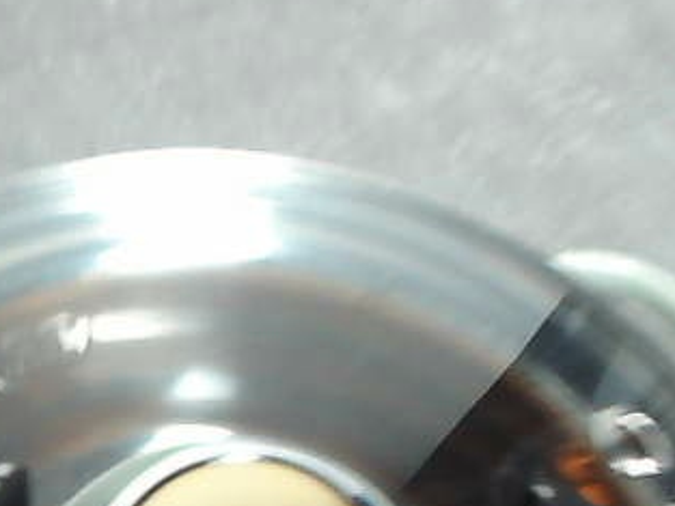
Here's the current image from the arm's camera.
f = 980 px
Need depth of the point at column 9, row 128 from the camera. (in mm) Digits only.
408
Roughly how far is the point at column 488, row 186 from the point at column 490, row 455 in the actual scene in mm? Digits only.
219
what depth is the point at column 490, row 455 at
(in mm) Digits only.
231
From the camera's viewpoint, is the point at column 522, row 496 closer in than the point at column 266, row 46? (Y/N)
Y.
depth of the point at column 497, row 311
(in mm) Digits only.
232
Please compute the straight-line distance between the point at column 266, row 46 and the point at column 89, row 352. (in mm) Digits only.
270
Judging by depth only, is the point at column 488, row 186 nearer to the viewer than the point at column 89, row 352? (Y/N)
N.
